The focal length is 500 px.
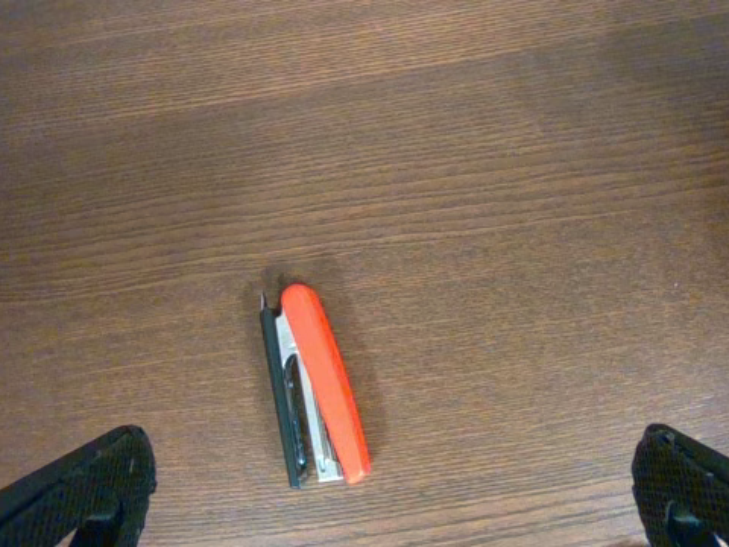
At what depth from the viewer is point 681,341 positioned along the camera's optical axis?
24.3 cm

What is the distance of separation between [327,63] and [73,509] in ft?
0.921

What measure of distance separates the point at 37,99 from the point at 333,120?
200 mm

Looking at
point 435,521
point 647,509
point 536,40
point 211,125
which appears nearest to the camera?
point 647,509

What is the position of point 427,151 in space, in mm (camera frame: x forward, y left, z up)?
(283, -37, 71)

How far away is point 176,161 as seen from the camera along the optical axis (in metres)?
0.310

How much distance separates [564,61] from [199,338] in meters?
0.264

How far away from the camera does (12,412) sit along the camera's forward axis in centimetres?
30.2

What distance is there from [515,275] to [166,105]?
238mm

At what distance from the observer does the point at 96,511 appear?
0.268 ft

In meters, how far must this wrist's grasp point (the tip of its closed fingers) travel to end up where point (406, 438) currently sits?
0.175

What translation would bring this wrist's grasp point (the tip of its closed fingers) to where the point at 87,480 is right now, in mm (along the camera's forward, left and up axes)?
(-16, 49, 2)

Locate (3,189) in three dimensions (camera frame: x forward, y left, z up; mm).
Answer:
(329, 229, 54)

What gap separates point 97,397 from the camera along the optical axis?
0.966ft

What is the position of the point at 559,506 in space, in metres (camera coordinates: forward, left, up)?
(0.242, -0.099, -0.118)

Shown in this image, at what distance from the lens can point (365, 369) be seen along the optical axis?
270 mm

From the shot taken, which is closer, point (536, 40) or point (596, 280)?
point (596, 280)

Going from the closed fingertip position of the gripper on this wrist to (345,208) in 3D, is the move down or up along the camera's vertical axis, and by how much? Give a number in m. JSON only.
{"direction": "up", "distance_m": 0.071}

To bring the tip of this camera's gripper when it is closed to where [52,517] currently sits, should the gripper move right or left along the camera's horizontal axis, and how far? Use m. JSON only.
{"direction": "left", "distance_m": 0.049}

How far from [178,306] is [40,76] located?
0.187 metres

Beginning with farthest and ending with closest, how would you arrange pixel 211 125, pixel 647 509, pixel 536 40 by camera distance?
pixel 211 125 > pixel 536 40 > pixel 647 509

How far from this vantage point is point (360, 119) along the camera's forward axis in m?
0.294

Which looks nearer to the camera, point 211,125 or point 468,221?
point 468,221

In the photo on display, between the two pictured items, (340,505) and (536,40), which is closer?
(340,505)

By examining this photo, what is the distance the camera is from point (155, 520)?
277mm

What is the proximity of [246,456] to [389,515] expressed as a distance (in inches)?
3.29

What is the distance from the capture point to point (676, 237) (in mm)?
252
